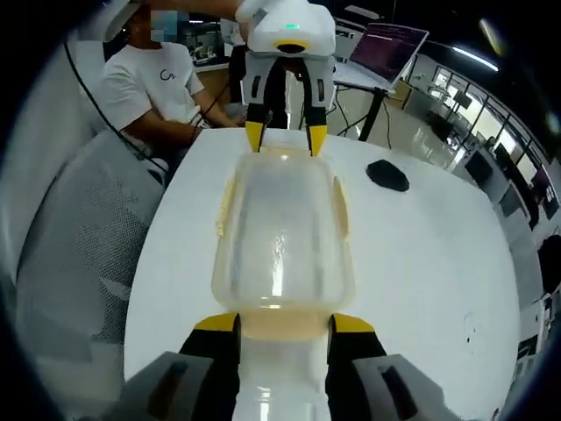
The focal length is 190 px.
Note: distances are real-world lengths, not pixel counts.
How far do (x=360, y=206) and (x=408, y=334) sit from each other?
0.23 metres

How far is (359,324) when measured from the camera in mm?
85

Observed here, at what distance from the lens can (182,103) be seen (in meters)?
0.53

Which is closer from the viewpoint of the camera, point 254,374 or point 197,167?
point 254,374

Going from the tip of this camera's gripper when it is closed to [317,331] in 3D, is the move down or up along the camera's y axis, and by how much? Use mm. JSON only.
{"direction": "down", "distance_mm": 19}

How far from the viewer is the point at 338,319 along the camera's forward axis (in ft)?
0.31

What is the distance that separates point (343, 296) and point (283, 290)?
0.259ft

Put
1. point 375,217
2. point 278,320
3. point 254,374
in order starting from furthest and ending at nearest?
point 375,217
point 254,374
point 278,320

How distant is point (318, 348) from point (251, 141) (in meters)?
0.26

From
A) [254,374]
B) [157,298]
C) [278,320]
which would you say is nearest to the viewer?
[278,320]

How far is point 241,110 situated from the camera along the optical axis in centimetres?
73.2

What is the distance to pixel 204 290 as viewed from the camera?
0.681 ft

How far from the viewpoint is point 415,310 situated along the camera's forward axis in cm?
20.4

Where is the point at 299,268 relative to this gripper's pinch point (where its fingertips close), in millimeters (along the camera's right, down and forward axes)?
(7, -9, 55)

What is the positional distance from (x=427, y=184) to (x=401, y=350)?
40.2cm

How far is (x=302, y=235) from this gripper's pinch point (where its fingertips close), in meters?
0.08

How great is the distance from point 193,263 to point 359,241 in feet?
0.79

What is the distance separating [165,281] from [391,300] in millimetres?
318

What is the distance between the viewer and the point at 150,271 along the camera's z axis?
20.9 centimetres

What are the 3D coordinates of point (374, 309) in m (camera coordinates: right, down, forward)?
(0.126, 0.117, 0.208)

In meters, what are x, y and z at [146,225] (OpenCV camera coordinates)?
(-0.233, 0.005, 0.258)

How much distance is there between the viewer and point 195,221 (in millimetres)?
259

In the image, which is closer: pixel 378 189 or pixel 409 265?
pixel 409 265

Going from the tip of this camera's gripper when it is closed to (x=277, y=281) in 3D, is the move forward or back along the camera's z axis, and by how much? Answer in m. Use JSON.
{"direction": "forward", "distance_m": 0.046}

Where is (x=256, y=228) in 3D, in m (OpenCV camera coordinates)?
(-0.027, 0.006, 0.196)

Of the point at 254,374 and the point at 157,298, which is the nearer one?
the point at 254,374

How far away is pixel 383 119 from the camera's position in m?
2.35
